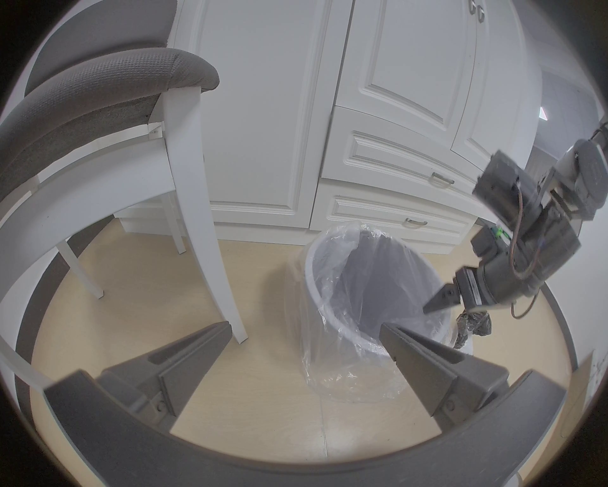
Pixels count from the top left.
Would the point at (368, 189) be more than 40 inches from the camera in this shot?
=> no
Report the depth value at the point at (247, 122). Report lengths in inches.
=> 12.7 inches
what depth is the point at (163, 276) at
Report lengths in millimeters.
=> 401 millimeters
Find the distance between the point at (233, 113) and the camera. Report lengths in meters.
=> 0.302 meters
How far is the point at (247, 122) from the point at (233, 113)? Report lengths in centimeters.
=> 4.1 centimeters
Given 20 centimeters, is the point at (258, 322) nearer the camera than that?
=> no
